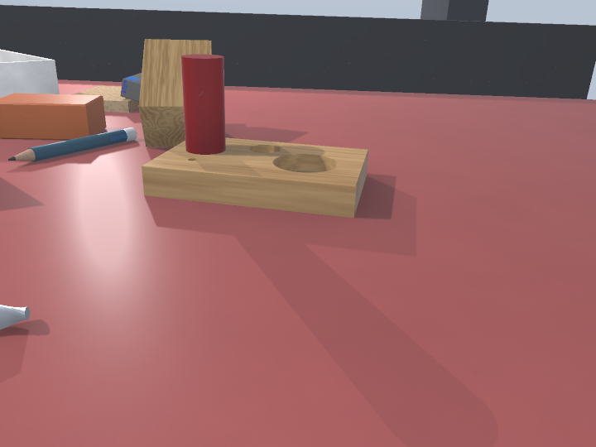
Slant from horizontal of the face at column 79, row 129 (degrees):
90
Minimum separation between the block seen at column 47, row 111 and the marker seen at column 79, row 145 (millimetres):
19
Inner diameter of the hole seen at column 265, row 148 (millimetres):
25
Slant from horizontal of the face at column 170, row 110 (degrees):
61
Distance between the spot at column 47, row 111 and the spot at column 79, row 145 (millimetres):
62
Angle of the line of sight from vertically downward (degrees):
67
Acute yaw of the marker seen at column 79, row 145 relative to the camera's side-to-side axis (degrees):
54
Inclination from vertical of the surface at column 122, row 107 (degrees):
0
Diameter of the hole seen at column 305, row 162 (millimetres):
47
